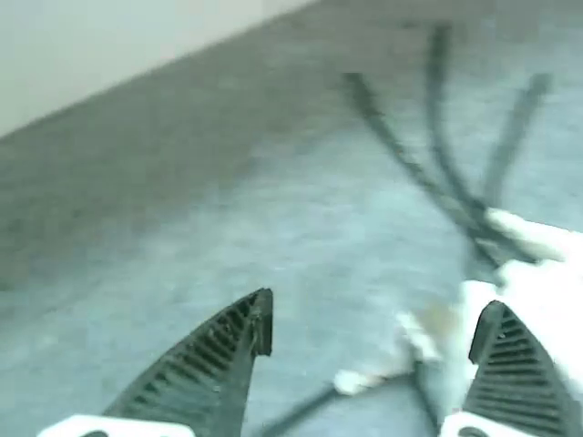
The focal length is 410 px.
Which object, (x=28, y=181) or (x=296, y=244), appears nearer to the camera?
(x=296, y=244)

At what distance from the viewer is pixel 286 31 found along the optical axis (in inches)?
10.23

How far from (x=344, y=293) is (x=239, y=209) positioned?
0.069 metres

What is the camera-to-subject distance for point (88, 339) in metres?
0.192

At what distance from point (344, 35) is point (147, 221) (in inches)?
6.38

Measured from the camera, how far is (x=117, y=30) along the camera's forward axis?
0.219 m

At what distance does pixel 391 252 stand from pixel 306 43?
0.470ft

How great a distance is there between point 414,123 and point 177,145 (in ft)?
0.435

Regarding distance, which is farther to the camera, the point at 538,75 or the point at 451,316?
the point at 538,75

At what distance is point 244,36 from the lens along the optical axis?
259 mm

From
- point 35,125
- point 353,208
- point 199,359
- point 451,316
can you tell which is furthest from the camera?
point 35,125

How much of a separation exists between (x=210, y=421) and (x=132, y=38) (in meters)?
0.217

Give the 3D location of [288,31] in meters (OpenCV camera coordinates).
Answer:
(-0.009, -0.119, 0.260)

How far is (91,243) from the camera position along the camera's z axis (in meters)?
0.212

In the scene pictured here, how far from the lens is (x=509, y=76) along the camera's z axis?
23.3cm

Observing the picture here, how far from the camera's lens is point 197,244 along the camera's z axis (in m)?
0.206

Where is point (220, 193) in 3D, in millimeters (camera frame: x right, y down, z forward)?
(-43, -14, 217)

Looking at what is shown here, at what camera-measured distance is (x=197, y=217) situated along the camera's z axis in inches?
8.37

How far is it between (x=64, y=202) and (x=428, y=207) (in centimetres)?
19.2

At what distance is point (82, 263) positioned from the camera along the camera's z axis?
0.682ft

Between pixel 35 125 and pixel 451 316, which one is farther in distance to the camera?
pixel 35 125

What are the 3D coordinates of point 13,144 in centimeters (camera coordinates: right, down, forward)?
(-16.9, -4.4, 24.1)

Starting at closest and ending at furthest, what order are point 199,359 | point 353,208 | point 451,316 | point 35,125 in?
point 199,359
point 451,316
point 353,208
point 35,125
